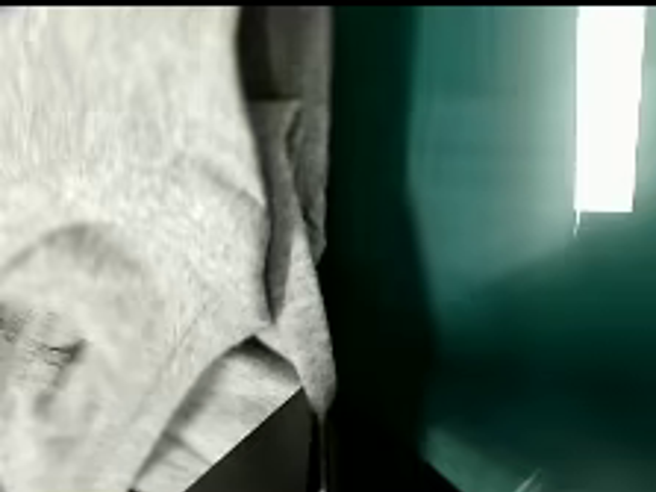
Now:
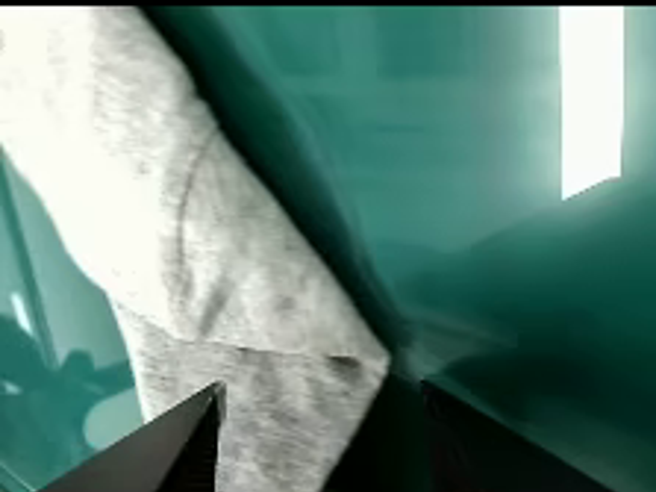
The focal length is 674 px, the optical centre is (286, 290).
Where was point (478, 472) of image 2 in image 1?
on the gripper
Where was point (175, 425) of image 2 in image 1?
on the gripper
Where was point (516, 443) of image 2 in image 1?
on the gripper
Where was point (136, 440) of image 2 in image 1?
on the gripper
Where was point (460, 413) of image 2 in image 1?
on the gripper
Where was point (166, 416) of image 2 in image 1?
on the gripper
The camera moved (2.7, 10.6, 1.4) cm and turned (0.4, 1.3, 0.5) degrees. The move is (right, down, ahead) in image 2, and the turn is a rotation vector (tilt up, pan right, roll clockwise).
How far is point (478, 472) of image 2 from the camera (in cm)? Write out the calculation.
Same point in image 1: it moves with the camera, so can't triangulate
Estimated depth ≈ 12.2 cm
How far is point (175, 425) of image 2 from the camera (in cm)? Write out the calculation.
Same point in image 1: it moves with the camera, so can't triangulate
Estimated depth ≈ 13.7 cm
